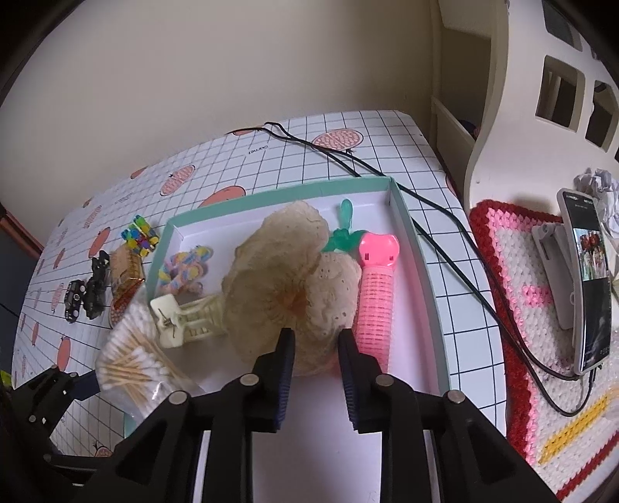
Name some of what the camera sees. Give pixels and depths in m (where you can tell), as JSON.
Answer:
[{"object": "box", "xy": [410, 248], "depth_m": 0.162}, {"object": "phone", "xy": [588, 283]}, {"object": "pink hair roller", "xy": [375, 294], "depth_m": 0.141}, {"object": "beige lace scrunchie", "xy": [286, 279]}]

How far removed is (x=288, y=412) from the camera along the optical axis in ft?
0.450

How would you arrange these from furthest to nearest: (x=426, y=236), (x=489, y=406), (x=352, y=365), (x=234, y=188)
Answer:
(x=234, y=188) > (x=426, y=236) > (x=489, y=406) > (x=352, y=365)

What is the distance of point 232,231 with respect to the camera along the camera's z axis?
22.3cm

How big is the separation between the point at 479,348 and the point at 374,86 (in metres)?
0.441

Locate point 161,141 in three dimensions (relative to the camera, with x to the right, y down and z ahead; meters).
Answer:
(-0.361, -0.313, 0.417)

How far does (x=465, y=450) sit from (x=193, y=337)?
0.529ft

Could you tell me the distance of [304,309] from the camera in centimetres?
13.4

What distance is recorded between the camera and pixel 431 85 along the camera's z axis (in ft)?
0.984

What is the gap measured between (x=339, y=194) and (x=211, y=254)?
0.132m

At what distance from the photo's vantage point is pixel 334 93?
1.147 ft

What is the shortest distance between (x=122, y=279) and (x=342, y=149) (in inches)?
11.83

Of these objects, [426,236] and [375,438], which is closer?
[375,438]

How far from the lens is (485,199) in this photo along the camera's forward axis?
0.600 feet

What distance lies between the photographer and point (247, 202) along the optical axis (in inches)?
8.24

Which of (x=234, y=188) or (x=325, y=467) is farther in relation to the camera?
(x=234, y=188)

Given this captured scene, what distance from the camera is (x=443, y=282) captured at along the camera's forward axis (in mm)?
163

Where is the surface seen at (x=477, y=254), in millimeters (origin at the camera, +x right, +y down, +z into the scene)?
(137, -16, 166)
